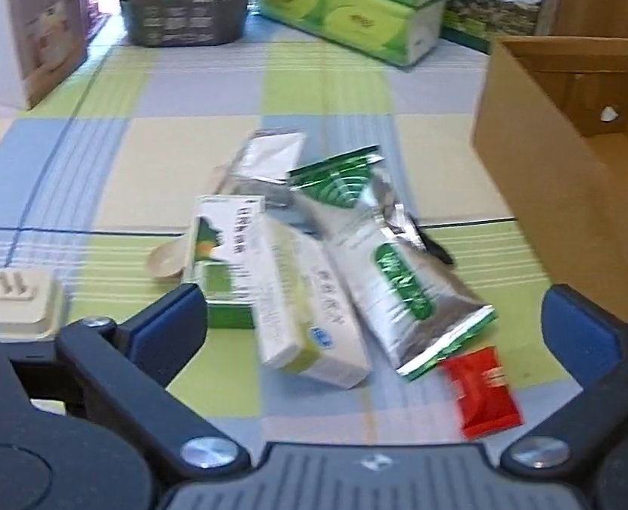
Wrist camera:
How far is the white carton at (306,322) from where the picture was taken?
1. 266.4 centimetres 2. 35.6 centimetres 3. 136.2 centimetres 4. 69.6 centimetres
2.
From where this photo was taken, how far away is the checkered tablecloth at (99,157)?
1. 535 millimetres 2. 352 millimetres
1.
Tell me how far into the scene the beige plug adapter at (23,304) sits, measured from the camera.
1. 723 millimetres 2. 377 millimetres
2.
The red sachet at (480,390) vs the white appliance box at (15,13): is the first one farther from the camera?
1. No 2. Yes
1.
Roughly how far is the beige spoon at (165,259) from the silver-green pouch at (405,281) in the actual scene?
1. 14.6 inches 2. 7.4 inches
2.
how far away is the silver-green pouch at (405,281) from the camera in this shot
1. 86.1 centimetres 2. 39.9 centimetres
2.
